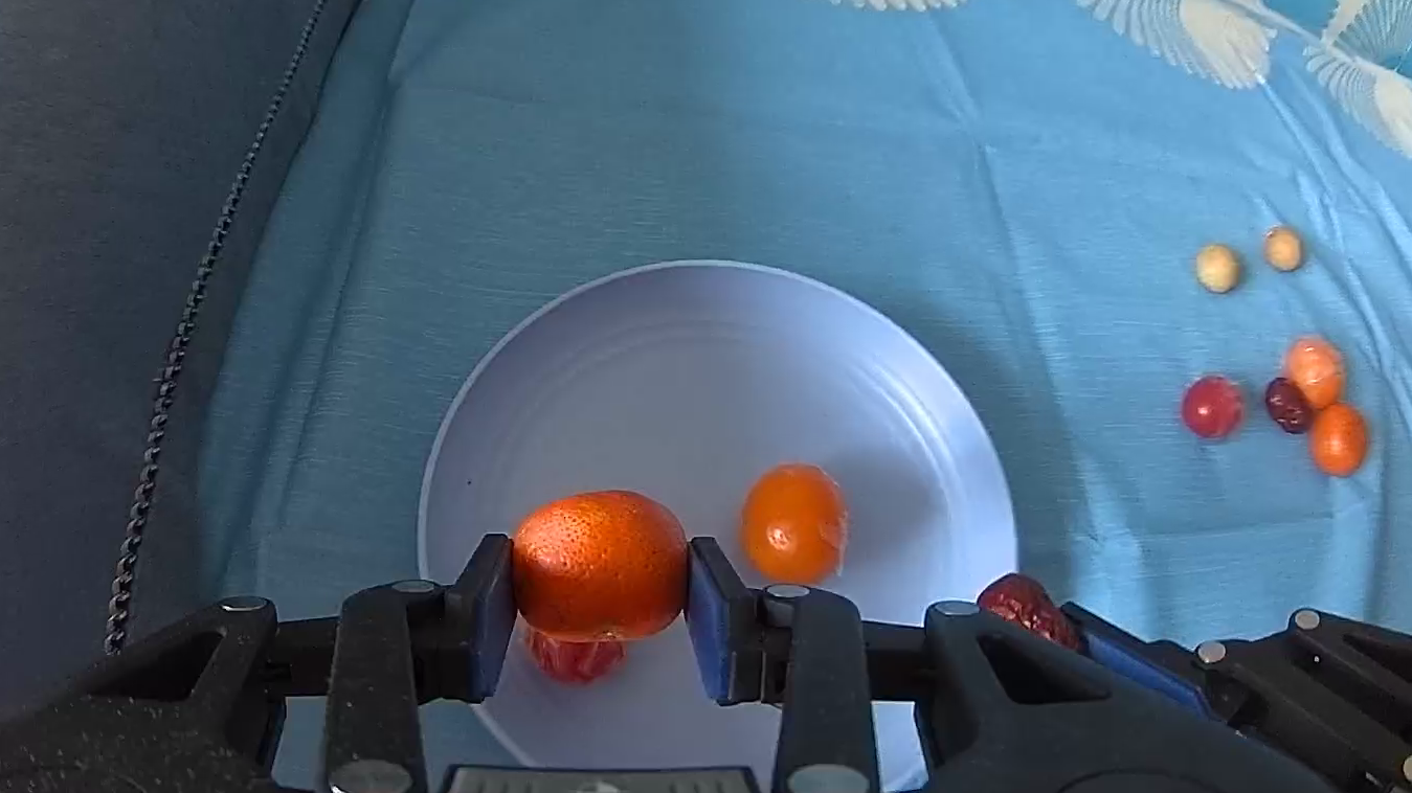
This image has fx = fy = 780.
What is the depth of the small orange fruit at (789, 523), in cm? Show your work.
Real span ≈ 3.5 cm
Endpoints: (740, 519), (848, 528)
Span in the image = sqrt((848 - 740)^2 + (528 - 519)^2) = 108 px
Depth = focal length * real span / span in the image = 780 * 3.5 / 108 = 25.3 cm
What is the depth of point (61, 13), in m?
0.196
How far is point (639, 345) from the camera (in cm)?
28.3
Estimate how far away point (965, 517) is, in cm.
25.2
